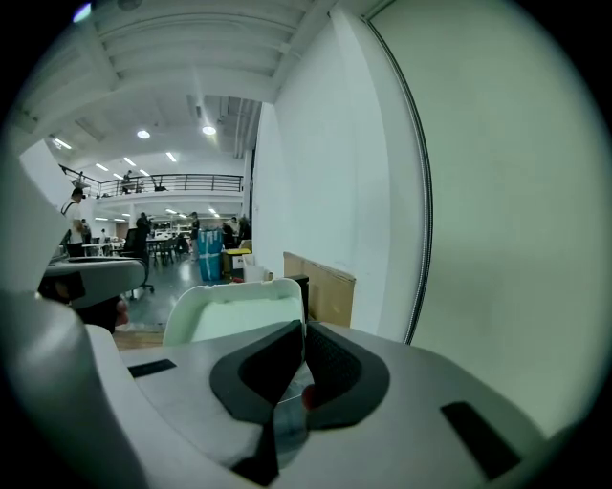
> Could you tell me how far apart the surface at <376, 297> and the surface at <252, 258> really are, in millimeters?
About 2329 millimeters apart.
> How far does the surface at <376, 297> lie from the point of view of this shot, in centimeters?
It's roughly 30.6 centimeters from the lens.
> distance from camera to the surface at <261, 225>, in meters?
Its depth is about 1.795 meters.
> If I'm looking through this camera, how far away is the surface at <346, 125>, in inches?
14.8 inches or so.
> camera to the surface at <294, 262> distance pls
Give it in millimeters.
The depth is 756 millimeters.
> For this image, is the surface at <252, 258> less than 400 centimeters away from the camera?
yes
